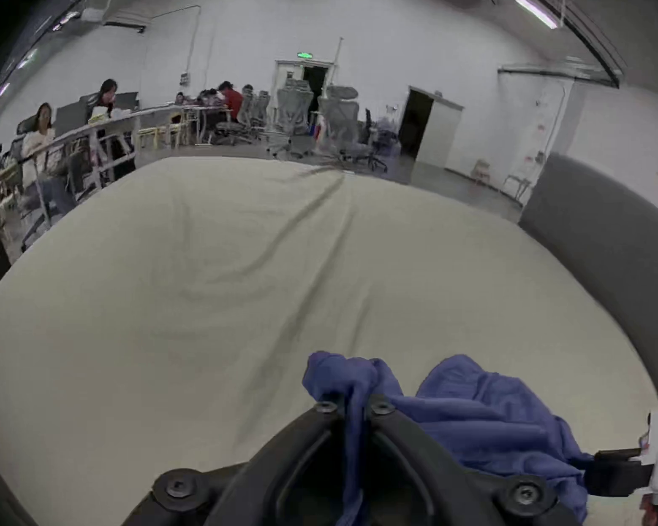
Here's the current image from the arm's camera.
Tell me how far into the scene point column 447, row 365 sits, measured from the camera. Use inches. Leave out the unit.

11.0

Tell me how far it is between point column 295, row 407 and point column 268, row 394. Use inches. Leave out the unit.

1.3

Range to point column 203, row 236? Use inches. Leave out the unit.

17.5

